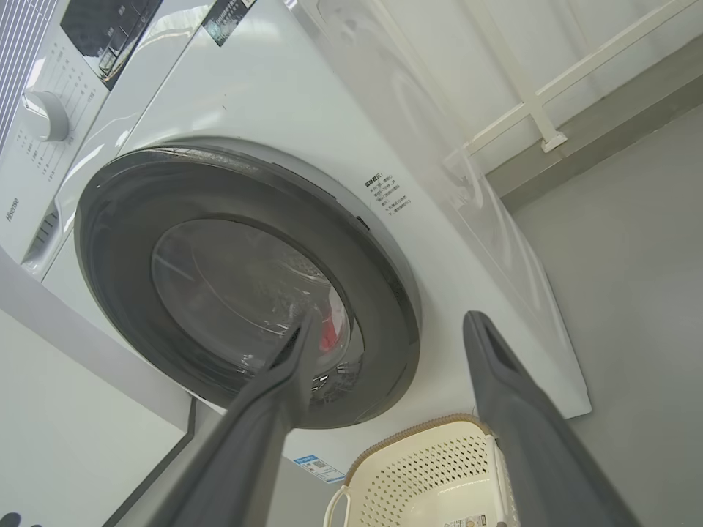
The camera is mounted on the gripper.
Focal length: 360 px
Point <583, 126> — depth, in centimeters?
I'd estimate 97.9 cm.

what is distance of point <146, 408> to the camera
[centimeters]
Around 156.9 cm.

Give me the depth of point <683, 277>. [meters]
0.543 m or so.

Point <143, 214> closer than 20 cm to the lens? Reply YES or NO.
NO

